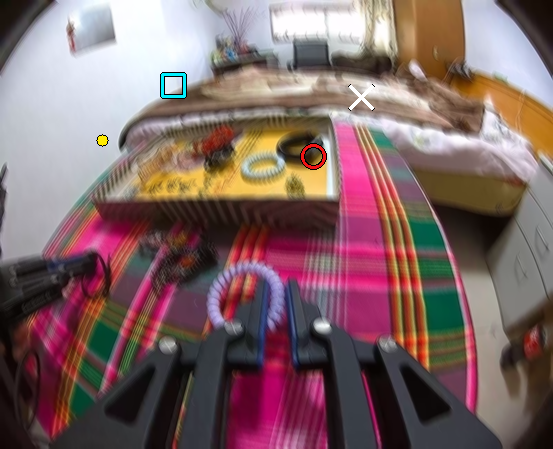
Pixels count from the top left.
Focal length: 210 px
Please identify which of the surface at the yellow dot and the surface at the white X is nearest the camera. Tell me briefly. Closer: the surface at the white X
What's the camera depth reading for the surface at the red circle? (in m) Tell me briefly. Roughly 0.256 m from the viewpoint.
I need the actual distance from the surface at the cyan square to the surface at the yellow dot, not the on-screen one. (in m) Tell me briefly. Straight line: 0.947 m.
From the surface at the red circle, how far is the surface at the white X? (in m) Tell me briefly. Somewhere around 0.763 m.
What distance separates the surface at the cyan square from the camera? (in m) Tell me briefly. Its depth is about 1.502 m.
